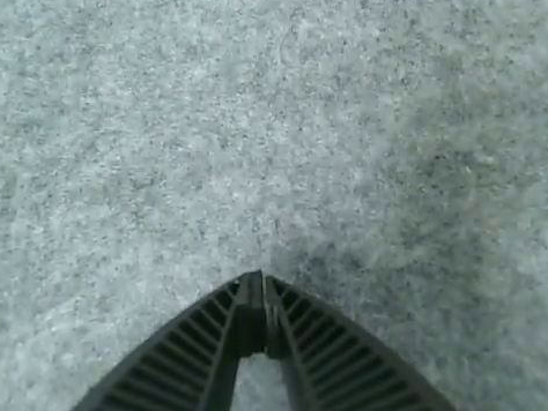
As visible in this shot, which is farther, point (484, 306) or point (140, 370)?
point (484, 306)

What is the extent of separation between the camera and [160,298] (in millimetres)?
161

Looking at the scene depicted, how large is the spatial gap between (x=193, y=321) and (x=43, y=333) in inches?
2.80

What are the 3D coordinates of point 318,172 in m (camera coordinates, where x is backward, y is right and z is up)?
(-0.169, 0.014, 0.011)

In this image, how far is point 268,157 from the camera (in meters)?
0.17

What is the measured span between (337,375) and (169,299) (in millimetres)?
81

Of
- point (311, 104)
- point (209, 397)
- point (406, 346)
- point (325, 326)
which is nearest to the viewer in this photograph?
point (209, 397)

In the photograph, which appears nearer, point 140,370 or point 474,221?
point 140,370

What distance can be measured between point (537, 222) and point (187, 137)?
115 mm

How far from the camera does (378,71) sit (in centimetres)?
17.7

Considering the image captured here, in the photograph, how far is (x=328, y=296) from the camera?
0.519 feet

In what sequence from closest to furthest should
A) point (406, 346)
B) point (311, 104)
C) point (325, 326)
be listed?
point (325, 326)
point (406, 346)
point (311, 104)

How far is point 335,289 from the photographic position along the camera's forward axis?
0.16m

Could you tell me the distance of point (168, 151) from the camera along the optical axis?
0.17m

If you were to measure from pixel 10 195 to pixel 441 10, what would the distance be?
15.9cm

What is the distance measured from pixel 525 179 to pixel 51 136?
0.16 metres

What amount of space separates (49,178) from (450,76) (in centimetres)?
13.8

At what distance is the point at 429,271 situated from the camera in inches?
6.22

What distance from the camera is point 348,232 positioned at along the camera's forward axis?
16.3 centimetres

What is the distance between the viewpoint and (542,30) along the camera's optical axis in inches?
6.98

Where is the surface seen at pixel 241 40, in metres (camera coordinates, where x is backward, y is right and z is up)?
(-0.184, -0.012, 0.058)

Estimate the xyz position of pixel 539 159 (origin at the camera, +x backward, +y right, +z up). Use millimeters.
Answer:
(-165, 85, 15)
